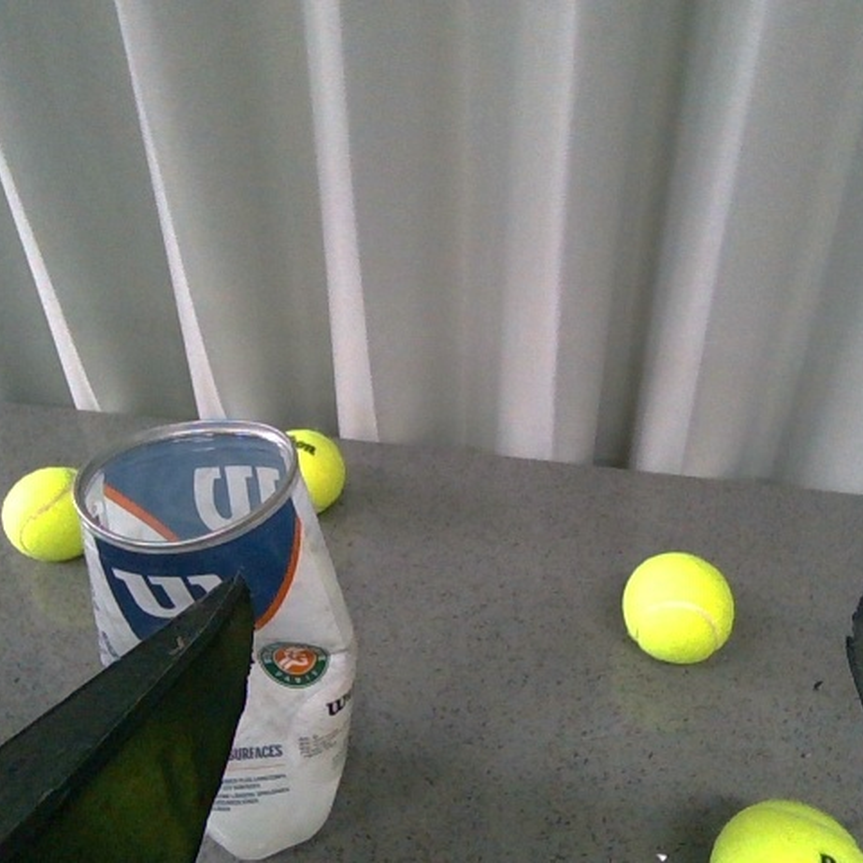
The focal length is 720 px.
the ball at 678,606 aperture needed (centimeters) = 7
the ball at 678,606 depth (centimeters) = 42
